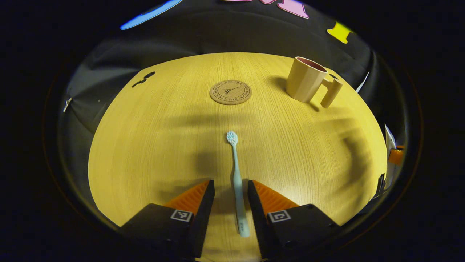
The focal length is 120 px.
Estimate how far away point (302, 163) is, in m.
0.162
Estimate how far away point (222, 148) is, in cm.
17.9
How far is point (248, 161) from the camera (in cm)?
16.8
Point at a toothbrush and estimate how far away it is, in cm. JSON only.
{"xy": [241, 220], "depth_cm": 11.5}
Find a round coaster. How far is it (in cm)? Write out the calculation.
Location: (231, 92)
Endpoints: (209, 92), (251, 92)
Apparent size = 251 - 209 = 42 px
Actual size ≈ 9.3 cm
Depth = focal length × actual size / apparent size = 120 × 9.3 / 42 = 26.6 cm
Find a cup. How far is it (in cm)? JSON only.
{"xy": [307, 74], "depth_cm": 15.7}
